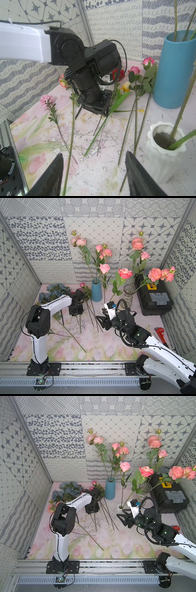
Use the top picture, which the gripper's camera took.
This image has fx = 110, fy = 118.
Operator: Report the distance the white vase at 158,163 lies ahead of the fingertips along the gripper's heading. (in cm) Return JSON.
Robot: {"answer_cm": 5.3}
Operator: Determine the lateral and vertical displacement of the end effector required to align it with the white vase at 158,163 in the gripper's frame. (in cm) Return JSON. Positive means right and down.
Robot: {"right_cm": 10.6, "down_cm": 8.5}
